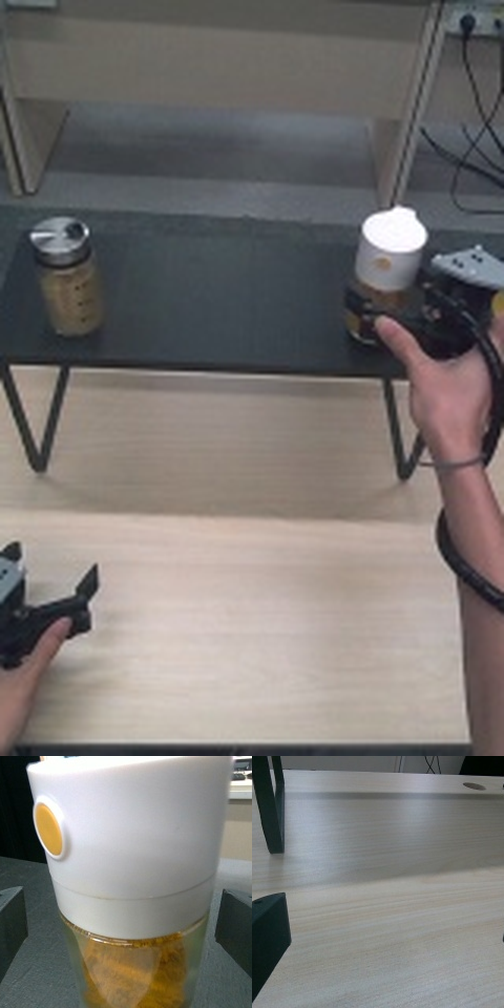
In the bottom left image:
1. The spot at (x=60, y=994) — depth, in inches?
7.1
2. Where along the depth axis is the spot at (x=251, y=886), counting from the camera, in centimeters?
172.1
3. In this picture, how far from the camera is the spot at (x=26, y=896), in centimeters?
30.3
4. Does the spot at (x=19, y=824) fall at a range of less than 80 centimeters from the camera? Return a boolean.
False
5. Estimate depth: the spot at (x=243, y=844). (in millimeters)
1374
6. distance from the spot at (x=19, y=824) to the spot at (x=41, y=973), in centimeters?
154.6
